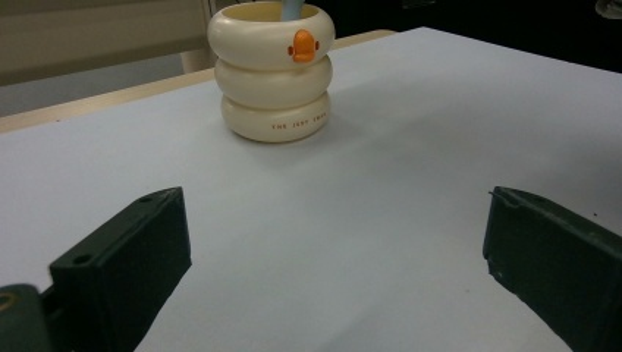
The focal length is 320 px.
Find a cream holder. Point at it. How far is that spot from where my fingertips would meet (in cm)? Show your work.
Where the fingertips would meet: pixel (338, 197), depth ≈ 11.4 cm
Cream holder: pixel (273, 69), depth ≈ 24.3 cm
Forward = object depth − fingertip depth = 24.3 − 11.4 = 12.9 cm
Right of the fingertips ≈ -3.8 cm
Down from the fingertips ≈ -8.9 cm
Straight-line distance = √(forward² + right² + down²) = √(12.9² + (-3.8)² + (-8.9)²) = 16.1 cm
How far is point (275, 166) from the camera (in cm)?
26.1
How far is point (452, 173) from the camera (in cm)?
25.7
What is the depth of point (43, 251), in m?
0.191
